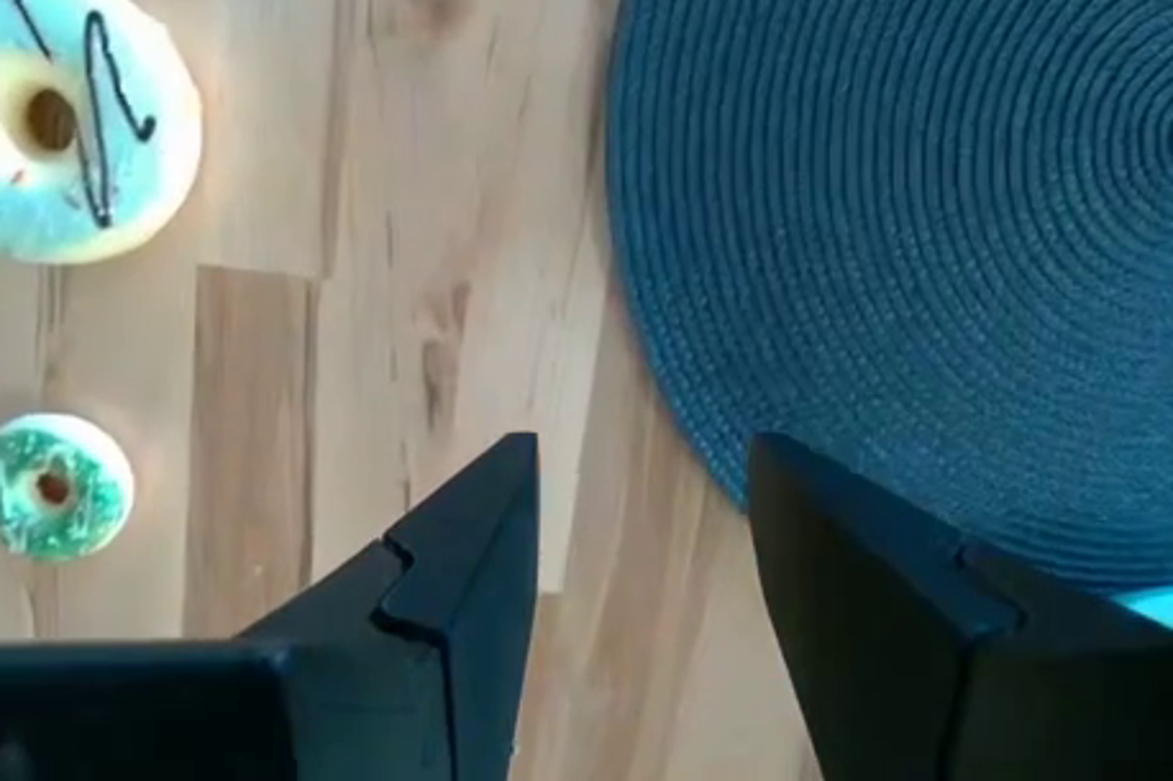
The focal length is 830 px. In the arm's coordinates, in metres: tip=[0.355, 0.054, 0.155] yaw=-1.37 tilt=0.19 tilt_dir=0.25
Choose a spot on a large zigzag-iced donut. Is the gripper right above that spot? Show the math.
Large zigzag-iced donut: pixel (47, 111)
Spot straight below the gripper: (617, 292)
Offset right in the picture ~ -0.167 m
Offset up in the picture ~ 0.056 m
Picture right, in the arm's axes = (cos(yaw), sin(yaw)) = (cos(-1.37), sin(-1.37)) = (0.199, -0.980)
Picture up, in the arm's axes = (-sin(yaw), cos(yaw)) = (0.980, 0.199)
Move = offset right * picture right + offset up * picture up = -0.167 * (0.199, -0.980) + 0.056 * (0.980, 0.199) = (0.022, 0.175) m
New position = tip + move = (0.355, 0.054) + (0.022, 0.175) = (0.377, 0.229) m
Length of the move = sqrt(0.022**2 + 0.175**2) = 0.176 m
Lined up (within 0.02 m)? 0.176 >= 0.02, so no
